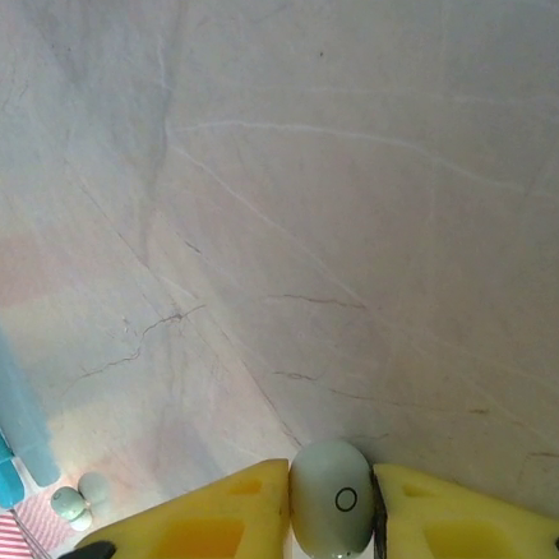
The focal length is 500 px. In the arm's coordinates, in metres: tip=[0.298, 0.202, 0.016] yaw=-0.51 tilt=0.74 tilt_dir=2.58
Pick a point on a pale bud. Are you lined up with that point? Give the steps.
Pale bud: at (332, 499)
Where the gripper would land, going straight down: (333, 488)
Offset right in the image ≈ 0.004 m
Offset up in the image ≈ 0.005 m (measured in the arm's xy plane; from this camera angle, the point appears below the landing spot)
Image right, in the arm's axes = (cos(yaw), sin(yaw)) = (cos(-0.51), sin(-0.51)) = (0.873, -0.488)
Image up, in the arm's axes = (-sin(yaw), cos(yaw)) = (0.488, 0.873)
Move = offset right × image right + offset up × image up = 0.004 × (0.873, -0.488) + 0.005 × (0.488, 0.873) = (0.006, 0.002) m
New position = tip + move = (0.298, 0.202) + (0.006, 0.002) = (0.304, 0.204) m
Distance to move = √(0.006² + 0.002²) = 0.006 m
Lined up (within 0.02 m)? 0.006 < 0.02, so yes
